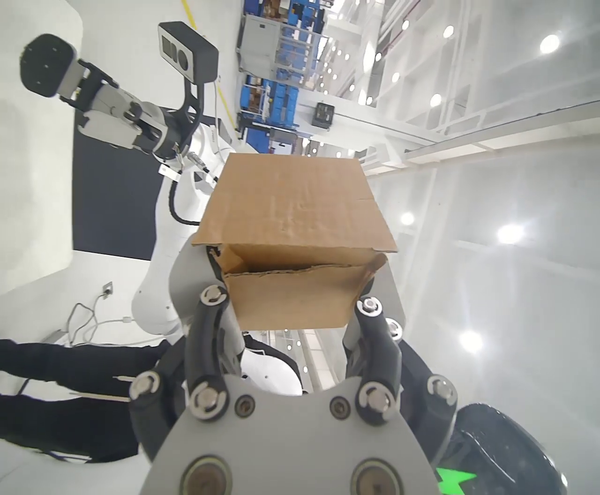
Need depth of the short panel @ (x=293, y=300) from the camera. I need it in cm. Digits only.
11.6
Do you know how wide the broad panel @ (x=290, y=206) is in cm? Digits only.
8.7
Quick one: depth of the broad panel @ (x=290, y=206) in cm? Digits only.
10.8
